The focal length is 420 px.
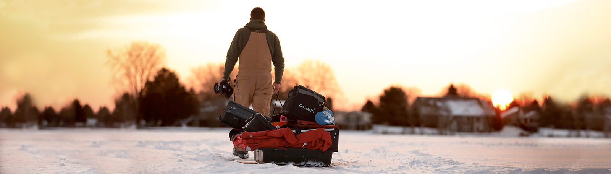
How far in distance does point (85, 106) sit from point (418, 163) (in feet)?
122

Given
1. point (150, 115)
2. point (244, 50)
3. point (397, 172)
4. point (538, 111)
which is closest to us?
point (397, 172)

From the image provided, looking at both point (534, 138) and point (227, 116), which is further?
point (534, 138)

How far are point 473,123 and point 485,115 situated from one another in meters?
2.12

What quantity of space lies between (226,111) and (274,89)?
773 mm

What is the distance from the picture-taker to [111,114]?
3359cm

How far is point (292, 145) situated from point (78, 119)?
36894 millimetres

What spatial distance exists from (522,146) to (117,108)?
101 ft

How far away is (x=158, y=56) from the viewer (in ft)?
129

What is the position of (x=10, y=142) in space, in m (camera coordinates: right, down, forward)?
(-6.46, 1.22, 9.27)

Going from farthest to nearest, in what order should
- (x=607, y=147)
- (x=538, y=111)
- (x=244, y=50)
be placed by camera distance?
(x=538, y=111) > (x=607, y=147) > (x=244, y=50)

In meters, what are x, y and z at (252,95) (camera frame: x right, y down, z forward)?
(-0.60, 0.10, 4.87)

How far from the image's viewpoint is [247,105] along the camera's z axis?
16.0ft

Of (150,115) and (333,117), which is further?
(150,115)

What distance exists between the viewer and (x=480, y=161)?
18.4 ft

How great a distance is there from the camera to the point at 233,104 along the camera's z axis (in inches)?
175

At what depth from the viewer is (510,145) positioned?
13.8 metres

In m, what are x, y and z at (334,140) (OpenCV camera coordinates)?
(0.29, 0.53, 4.26)

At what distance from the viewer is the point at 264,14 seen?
489cm

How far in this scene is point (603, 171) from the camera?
4.31m

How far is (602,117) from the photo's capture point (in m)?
40.1

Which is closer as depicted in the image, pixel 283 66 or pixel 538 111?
pixel 283 66

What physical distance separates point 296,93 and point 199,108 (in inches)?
1643
